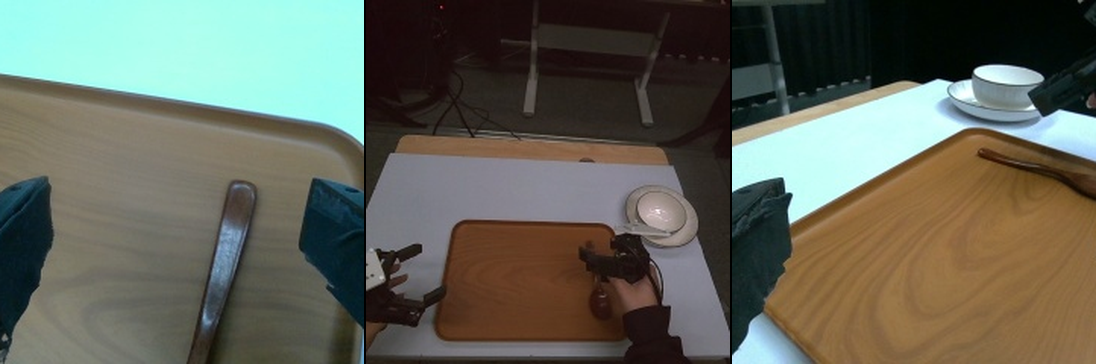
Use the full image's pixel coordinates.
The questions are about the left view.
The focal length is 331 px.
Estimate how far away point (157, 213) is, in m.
0.194
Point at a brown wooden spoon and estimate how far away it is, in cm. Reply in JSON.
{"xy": [223, 257], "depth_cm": 17.1}
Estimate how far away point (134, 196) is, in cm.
20.3
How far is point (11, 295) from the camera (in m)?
0.074
